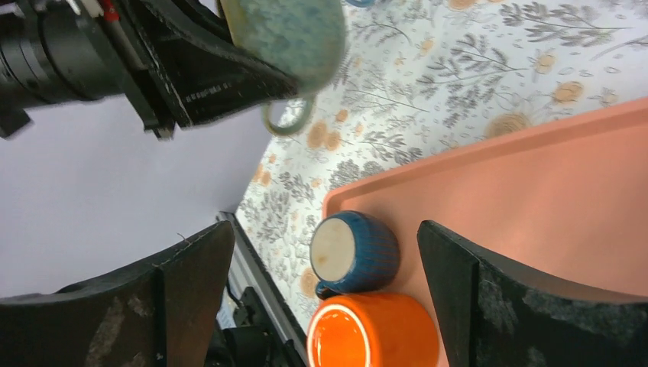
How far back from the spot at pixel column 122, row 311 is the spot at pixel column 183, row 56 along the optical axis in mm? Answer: 129 mm
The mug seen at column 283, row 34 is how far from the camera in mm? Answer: 217 mm
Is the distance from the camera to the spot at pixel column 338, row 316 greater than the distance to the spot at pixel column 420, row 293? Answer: No
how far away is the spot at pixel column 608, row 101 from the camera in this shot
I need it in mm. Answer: 255 mm
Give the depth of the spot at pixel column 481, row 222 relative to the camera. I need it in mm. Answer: 291 mm
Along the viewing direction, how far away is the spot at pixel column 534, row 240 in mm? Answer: 258 mm
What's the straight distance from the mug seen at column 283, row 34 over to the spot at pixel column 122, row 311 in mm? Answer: 195 mm
